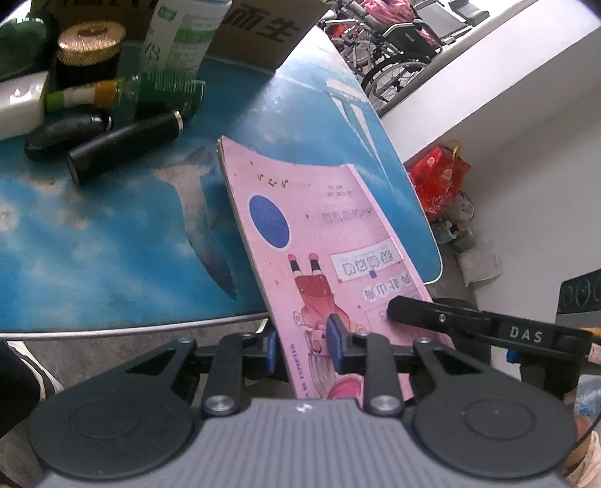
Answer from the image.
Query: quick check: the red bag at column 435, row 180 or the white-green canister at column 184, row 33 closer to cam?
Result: white-green canister
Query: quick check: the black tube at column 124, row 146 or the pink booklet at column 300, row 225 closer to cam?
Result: black tube
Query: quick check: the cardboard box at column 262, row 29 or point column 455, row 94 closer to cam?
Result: cardboard box at column 262, row 29
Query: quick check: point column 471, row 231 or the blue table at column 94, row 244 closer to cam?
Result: blue table at column 94, row 244
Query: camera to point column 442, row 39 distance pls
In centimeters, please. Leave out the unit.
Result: 113.5
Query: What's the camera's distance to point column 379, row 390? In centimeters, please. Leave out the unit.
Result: 6.5
